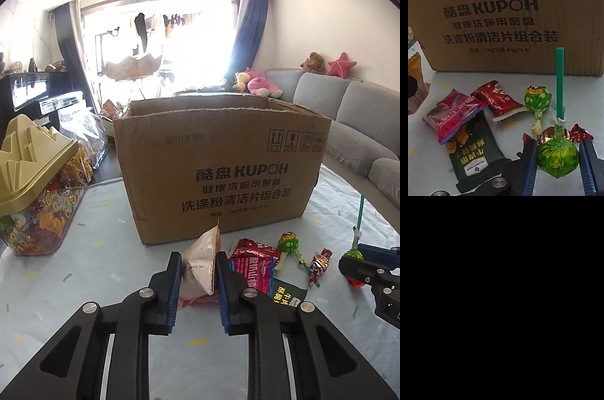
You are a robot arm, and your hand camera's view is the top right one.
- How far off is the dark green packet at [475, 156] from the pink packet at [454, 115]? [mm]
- around 39mm
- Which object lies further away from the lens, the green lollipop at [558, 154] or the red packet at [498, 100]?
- the red packet
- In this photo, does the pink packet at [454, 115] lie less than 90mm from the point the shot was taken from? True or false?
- false
